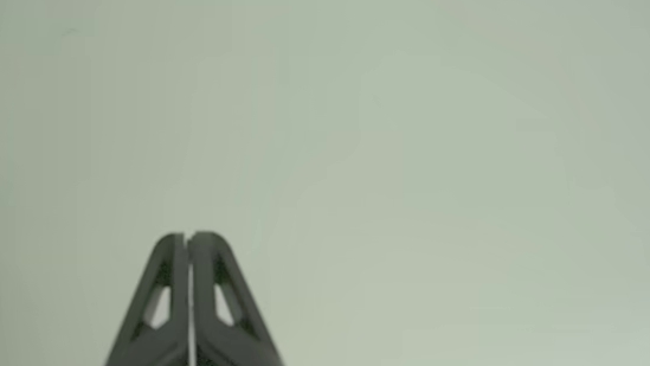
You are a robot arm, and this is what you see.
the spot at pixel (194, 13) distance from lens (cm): 59.4
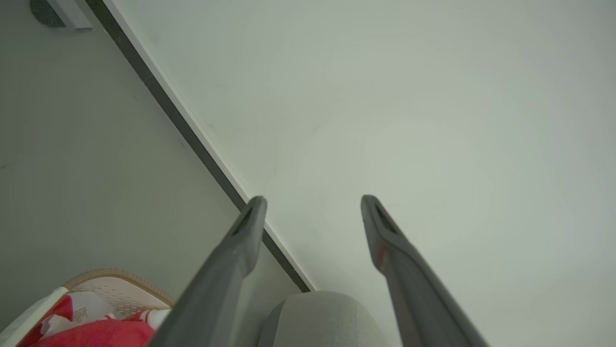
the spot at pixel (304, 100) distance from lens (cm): 60.7
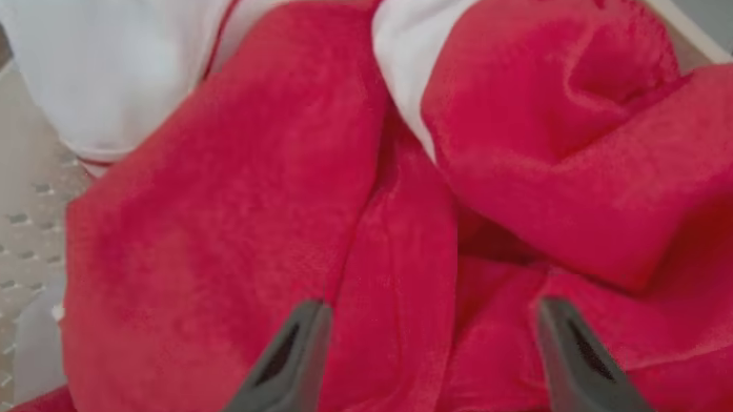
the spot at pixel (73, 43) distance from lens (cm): 15.8
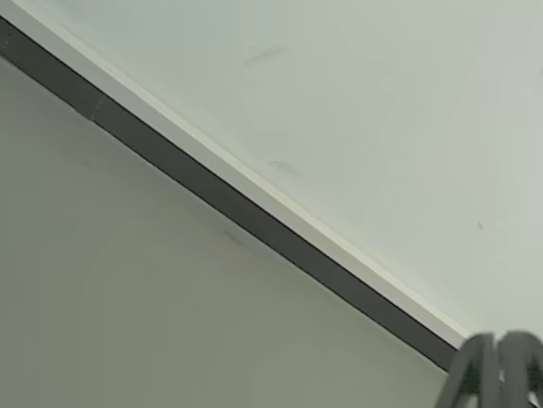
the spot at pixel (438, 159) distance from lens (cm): 69.5
